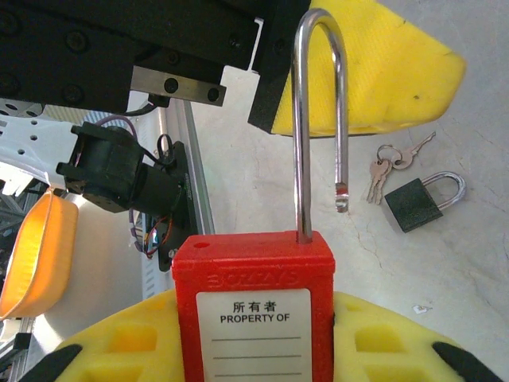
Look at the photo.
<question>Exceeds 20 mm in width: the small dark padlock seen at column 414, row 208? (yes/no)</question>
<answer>Yes.</answer>
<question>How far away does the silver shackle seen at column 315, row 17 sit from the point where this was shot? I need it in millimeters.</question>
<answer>81 mm.</answer>
